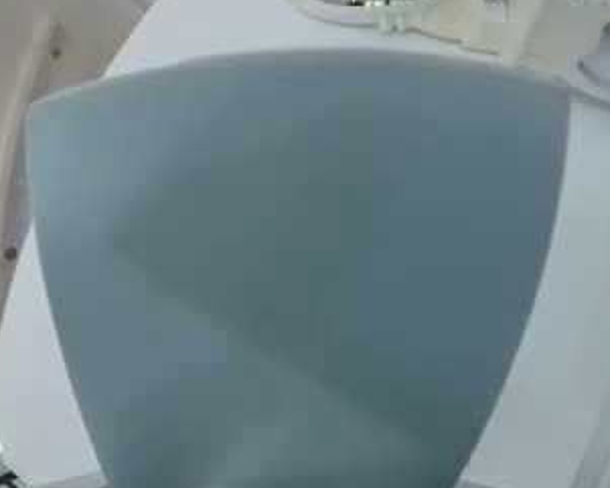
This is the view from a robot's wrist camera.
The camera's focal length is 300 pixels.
| closest between pixel [35, 430] and pixel [515, 434] | pixel [515, 434] |
| pixel [27, 452] camera depth (cm) | 145 |
| range to pixel [3, 324] (cm) | 167 |
| sensor-to-pixel [61, 389] distance (cm) | 139 |
| pixel [33, 73] depth (cm) | 365 |
| point-to-point distance pixel [61, 389]–pixel [27, 452] (cm) | 98 |
